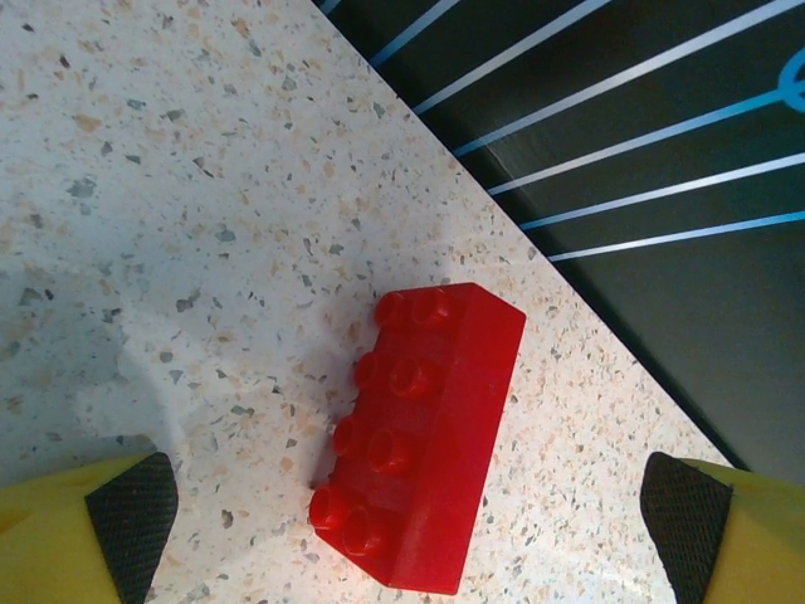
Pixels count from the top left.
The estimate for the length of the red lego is 6.2 centimeters.
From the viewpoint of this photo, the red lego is 9.9 centimeters away.
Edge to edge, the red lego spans 3.4 centimeters.
